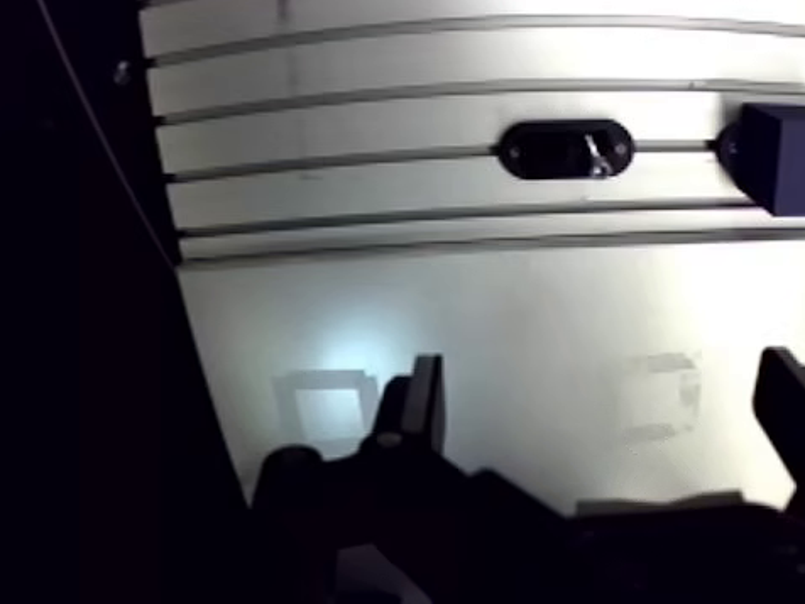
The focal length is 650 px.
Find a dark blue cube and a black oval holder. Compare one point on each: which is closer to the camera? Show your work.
Dark blue cube: pixel (804, 159), depth ≈ 43.3 cm
Black oval holder: pixel (536, 148), depth ≈ 48.0 cm
Comparison: 43.3 < 48.0
Closer to the camera: dark blue cube
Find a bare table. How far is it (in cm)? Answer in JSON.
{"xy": [450, 307], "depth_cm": 54.3}
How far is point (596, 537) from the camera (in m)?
0.090
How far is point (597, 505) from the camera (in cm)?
64.9
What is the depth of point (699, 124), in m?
0.490
